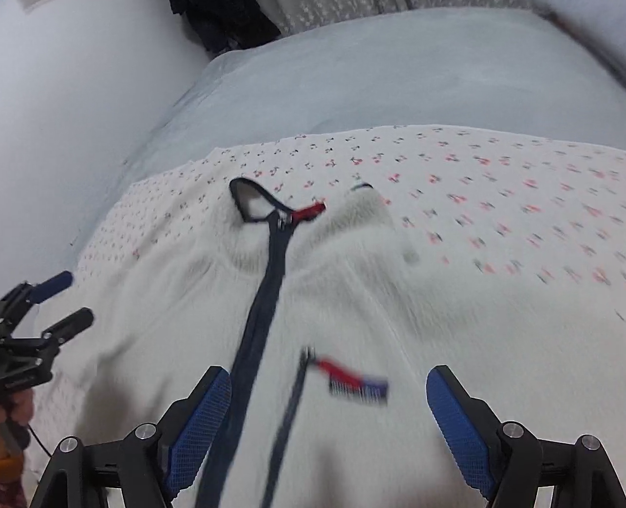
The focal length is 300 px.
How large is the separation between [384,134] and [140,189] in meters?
0.568

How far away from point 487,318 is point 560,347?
71mm

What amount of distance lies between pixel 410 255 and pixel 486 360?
0.105m

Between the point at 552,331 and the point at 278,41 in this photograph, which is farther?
the point at 278,41

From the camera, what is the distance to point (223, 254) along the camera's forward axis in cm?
35.0

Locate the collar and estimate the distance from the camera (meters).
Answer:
(258, 205), 0.376 meters

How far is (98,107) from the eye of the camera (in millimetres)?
1173

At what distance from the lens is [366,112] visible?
1.483 feet

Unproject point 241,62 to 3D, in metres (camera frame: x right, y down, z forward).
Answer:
(-0.305, -0.813, 1.057)

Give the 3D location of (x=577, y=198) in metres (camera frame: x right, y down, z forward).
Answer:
(0.281, -0.071, 0.229)

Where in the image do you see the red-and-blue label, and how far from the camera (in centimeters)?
(354, 380), 21.2 centimeters

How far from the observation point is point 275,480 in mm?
187

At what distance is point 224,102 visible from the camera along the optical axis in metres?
0.770

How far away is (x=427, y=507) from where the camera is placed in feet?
0.453

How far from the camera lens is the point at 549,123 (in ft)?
0.997

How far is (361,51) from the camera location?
0.648m

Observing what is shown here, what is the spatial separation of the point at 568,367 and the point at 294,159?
0.417 meters

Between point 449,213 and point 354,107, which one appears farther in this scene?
point 354,107

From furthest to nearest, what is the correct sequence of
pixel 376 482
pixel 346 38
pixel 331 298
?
pixel 346 38
pixel 331 298
pixel 376 482

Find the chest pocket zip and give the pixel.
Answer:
[286,426]
